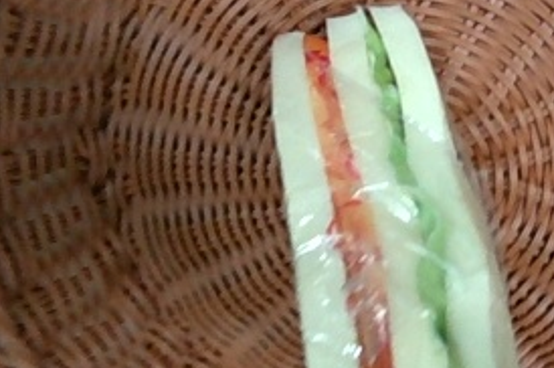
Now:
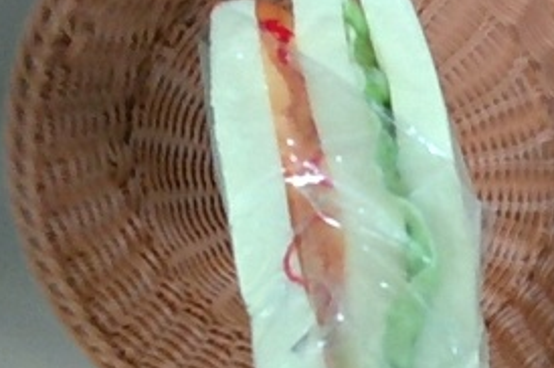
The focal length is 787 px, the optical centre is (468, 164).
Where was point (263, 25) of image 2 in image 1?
moved
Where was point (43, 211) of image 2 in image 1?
out of view
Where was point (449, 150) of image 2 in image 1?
moved
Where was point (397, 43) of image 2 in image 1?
moved
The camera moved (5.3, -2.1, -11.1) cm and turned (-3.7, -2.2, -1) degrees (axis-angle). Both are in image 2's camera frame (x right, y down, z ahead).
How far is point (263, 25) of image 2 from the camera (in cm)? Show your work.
Match in image 1: it moved, so can't triangulate
Depth ~ 14.8 cm
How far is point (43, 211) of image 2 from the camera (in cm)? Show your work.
Match in image 1: out of view, so can't triangulate
Depth ~ 36.5 cm
